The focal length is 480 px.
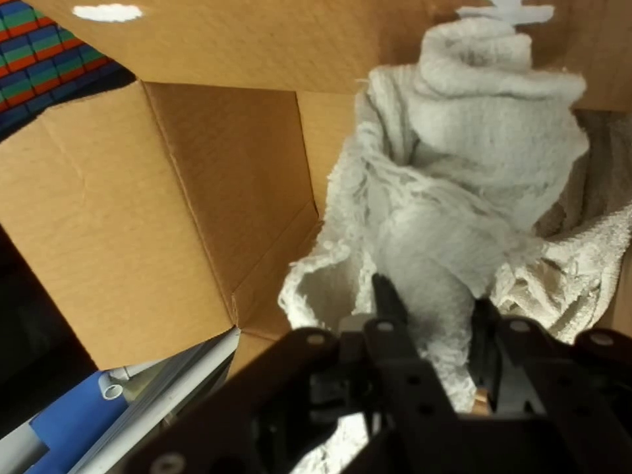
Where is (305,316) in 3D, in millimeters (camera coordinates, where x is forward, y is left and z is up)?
(166, 4, -27)

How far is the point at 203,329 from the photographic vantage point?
408 mm

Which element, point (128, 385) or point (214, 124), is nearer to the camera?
point (214, 124)

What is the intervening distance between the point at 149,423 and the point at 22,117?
1.747 feet

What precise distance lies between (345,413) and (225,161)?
0.932 feet

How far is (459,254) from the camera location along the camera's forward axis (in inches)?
5.66

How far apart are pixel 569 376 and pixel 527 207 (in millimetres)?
66

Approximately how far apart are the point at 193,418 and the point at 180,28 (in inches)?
7.30

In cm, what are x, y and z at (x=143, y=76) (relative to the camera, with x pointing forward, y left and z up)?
(29.0, 10.1, 9.4)

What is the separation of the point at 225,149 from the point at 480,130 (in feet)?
0.85

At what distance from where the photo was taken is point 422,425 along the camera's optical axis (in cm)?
8.2

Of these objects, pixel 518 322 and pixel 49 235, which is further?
pixel 49 235

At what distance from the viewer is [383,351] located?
0.376 ft

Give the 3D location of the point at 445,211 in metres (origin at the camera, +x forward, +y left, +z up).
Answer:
(0.144, -0.039, 0.008)

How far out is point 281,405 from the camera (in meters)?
0.10

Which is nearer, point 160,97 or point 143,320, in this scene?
point 160,97

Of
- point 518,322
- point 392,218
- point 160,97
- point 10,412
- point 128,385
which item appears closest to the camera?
point 518,322

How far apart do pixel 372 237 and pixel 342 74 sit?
9.6 cm

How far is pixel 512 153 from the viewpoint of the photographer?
0.470 feet

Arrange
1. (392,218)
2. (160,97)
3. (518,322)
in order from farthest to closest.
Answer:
(160,97) → (392,218) → (518,322)

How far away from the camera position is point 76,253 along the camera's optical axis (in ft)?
1.07

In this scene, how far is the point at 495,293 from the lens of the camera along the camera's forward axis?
0.15m

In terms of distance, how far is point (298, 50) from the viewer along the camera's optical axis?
211 millimetres
